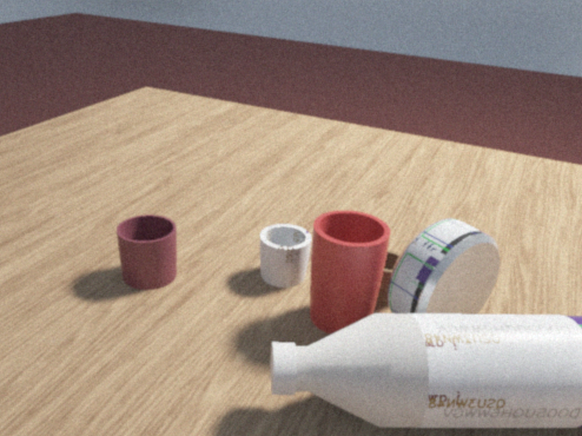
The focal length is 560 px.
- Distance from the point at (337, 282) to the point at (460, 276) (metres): 0.082
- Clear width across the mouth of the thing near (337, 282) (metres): 0.046
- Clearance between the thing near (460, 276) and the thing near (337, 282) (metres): 0.006
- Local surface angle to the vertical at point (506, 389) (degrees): 24
